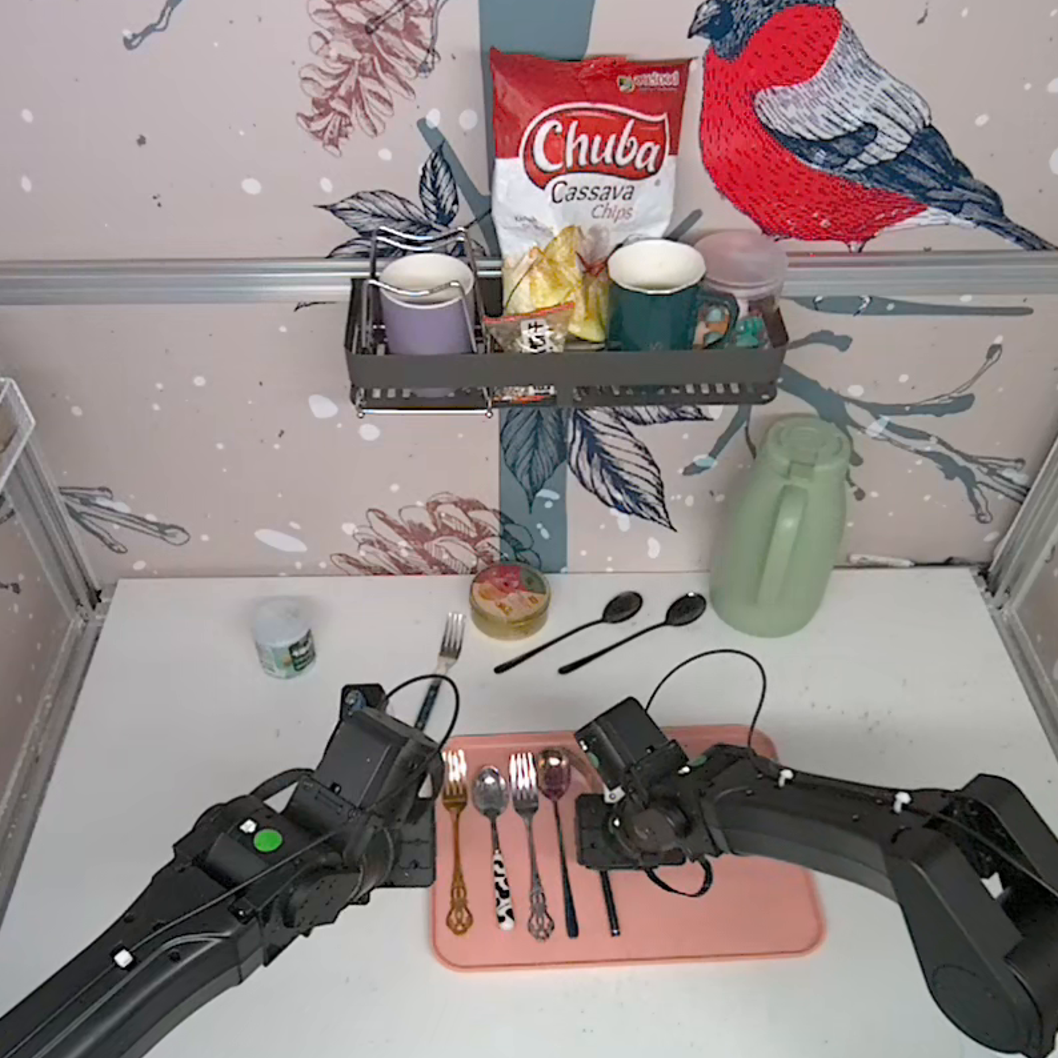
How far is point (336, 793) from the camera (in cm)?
58.4
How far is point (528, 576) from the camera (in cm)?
120.7
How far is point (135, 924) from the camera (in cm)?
49.5
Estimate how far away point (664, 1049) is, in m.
0.867
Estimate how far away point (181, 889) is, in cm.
51.1
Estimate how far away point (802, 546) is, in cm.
103.8
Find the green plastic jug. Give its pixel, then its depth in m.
(776, 552), 1.022 m
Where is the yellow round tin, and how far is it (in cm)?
(509, 601), 117.0 cm
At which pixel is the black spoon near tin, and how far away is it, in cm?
(626, 604), 120.3 cm
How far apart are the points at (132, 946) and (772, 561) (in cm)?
77.0
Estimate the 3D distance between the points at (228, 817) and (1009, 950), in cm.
43.0
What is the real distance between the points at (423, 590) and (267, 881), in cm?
75.8
